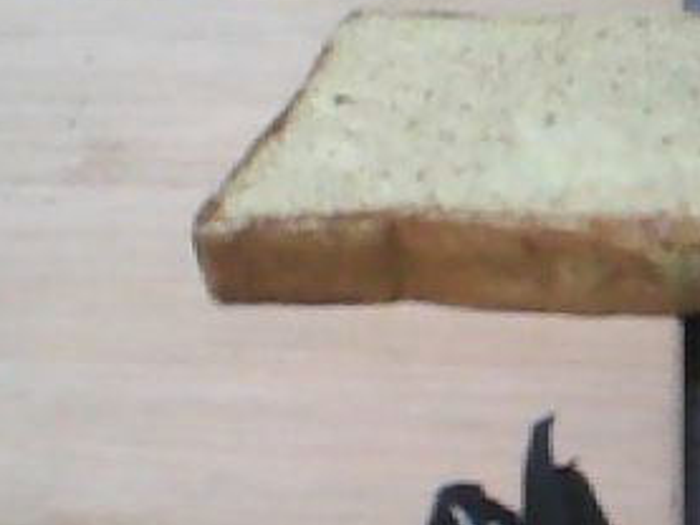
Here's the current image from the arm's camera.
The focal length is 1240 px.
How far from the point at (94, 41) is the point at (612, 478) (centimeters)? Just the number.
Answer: 24.4
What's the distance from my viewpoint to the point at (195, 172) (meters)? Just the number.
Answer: 0.304
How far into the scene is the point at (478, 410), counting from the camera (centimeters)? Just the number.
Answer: 21.5
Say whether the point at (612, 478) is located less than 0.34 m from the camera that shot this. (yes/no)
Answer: yes
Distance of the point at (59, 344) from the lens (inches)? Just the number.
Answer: 9.7
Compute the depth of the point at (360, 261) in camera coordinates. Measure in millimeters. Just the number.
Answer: 242
